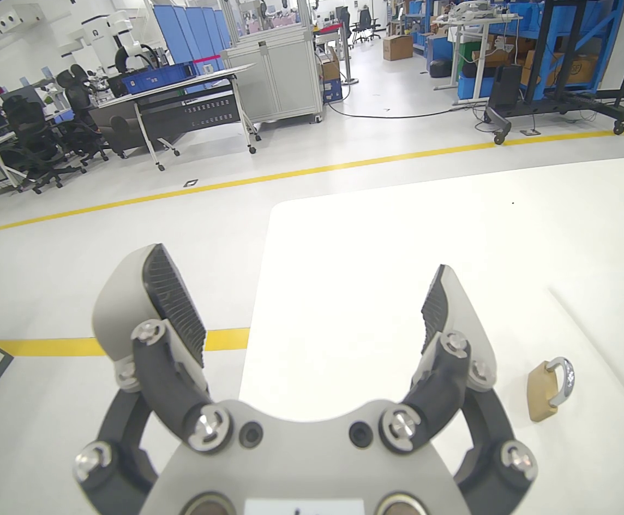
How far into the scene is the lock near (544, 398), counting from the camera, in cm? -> 20.7 centimetres
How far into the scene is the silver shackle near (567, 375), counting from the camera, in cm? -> 18.8 centimetres
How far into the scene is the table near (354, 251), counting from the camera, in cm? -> 39.3 centimetres
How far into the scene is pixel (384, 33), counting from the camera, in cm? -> 556.9 centimetres
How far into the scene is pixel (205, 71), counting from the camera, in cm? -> 225.4 centimetres
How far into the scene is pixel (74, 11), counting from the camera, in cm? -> 383.0 centimetres
